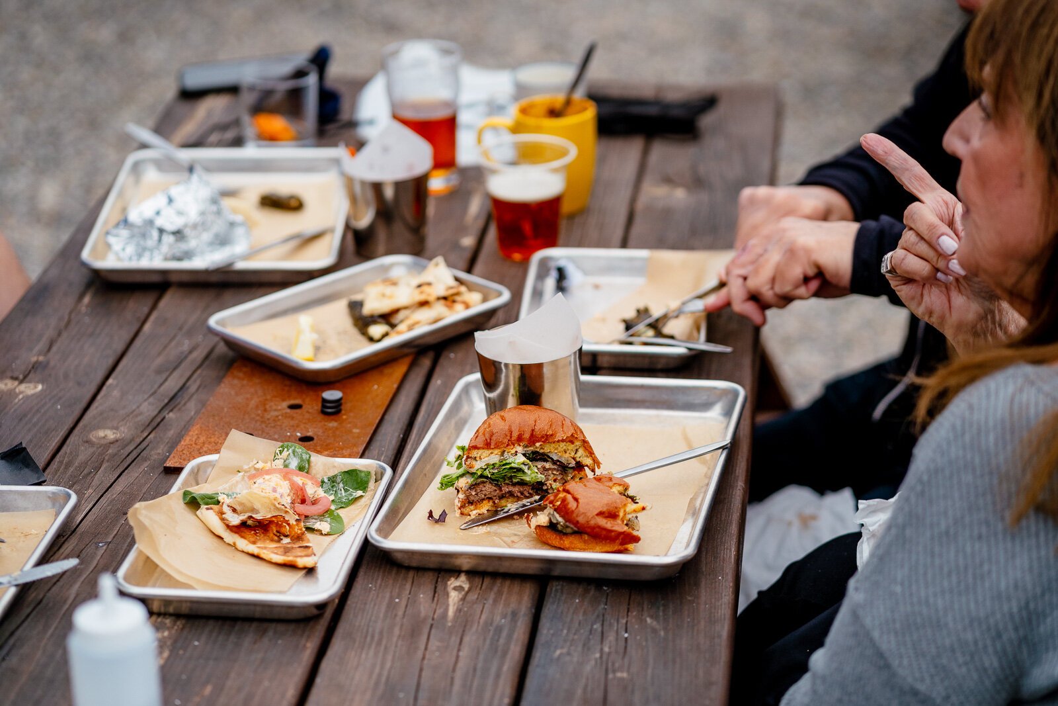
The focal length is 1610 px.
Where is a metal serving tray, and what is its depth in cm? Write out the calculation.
Pixel: (594, 412)
Edges: (368, 532), (736, 425)
Span in pixels = sqrt((736 - 368)**2 + (532 - 425)**2) = 383 px
Actual span ~ 32.7 cm
Depth = focal length * actual span / span in pixels = 1610 * 32.7 / 383 = 137.5 cm
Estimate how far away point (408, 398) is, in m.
1.481
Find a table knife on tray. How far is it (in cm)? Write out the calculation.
Pixel: (624, 473)
Edges: (459, 526), (730, 441)
Span in pixels = sqrt((730 - 459)**2 + (526 - 441)**2) = 284 px
Actual span ~ 22.7 cm
Depth = focal length * actual span / span in pixels = 1610 * 22.7 / 284 = 128.7 cm
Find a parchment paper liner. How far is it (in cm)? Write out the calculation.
Pixel: (611, 457)
Edges: (389, 536), (717, 457)
Span in pixels = sqrt((717 - 389)**2 + (536 - 457)**2) = 337 px
Actual span ~ 27.8 cm
Depth = focal length * actual span / span in pixels = 1610 * 27.8 / 337 = 132.8 cm
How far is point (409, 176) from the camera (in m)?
1.700
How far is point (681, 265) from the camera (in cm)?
169.7
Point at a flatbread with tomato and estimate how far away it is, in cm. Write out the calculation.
Pixel: (278, 507)
Edges: (198, 518), (365, 490)
Span in pixels = sqrt((365 - 198)**2 + (518 - 490)**2) = 169 px
Actual span ~ 13.3 cm
Depth = focal length * actual span / span in pixels = 1610 * 13.3 / 169 = 126.7 cm
